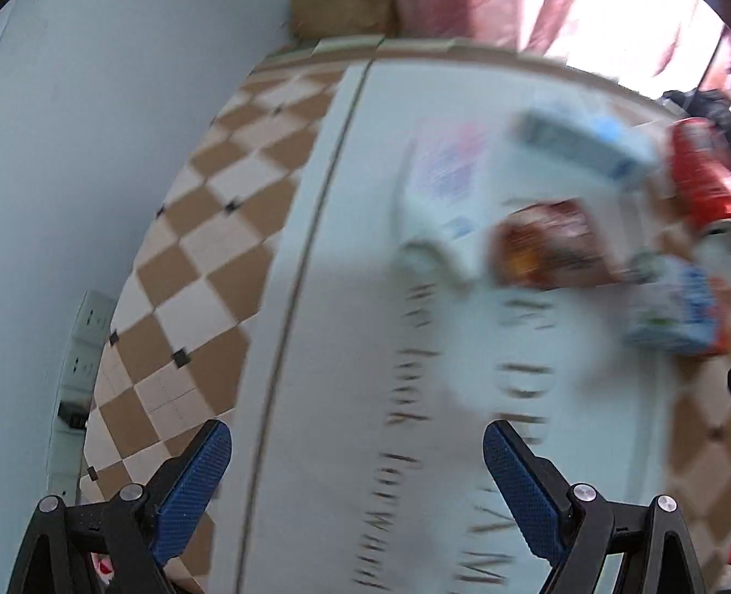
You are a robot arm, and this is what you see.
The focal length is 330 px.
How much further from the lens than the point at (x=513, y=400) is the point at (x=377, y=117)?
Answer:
About 3.7 inches.
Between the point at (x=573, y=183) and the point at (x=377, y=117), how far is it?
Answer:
About 6.4 inches.
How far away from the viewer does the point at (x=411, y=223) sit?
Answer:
About 6.7 inches.
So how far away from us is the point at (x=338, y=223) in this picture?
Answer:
About 8.4 inches.
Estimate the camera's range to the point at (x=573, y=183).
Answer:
About 7.8 inches.
